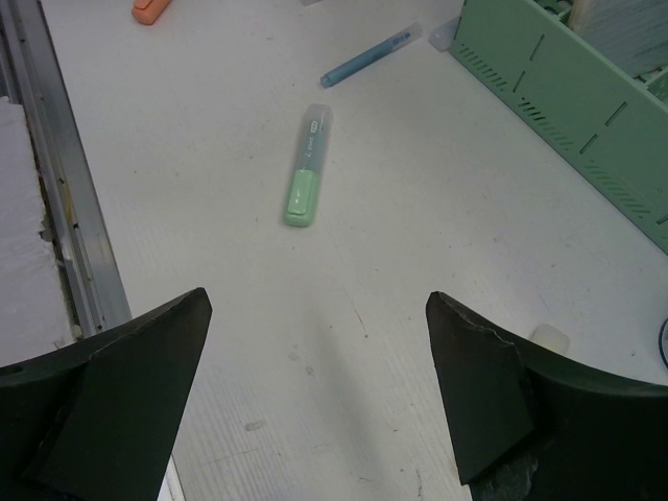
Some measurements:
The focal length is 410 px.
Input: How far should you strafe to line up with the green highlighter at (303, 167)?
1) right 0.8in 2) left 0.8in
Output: 2
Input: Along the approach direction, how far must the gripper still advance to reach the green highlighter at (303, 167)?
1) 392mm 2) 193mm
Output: 2
